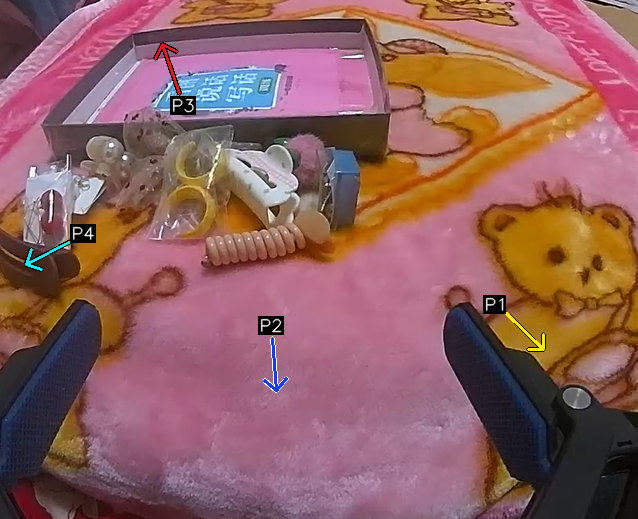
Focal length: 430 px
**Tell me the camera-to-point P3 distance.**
Somewhere near 45.8 cm.

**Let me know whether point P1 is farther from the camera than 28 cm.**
no

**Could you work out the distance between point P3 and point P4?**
35.9 cm or so.

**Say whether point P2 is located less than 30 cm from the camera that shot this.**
yes

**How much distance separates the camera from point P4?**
Roughly 22.8 cm from the viewpoint.

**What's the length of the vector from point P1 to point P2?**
Straight line: 15.2 cm.

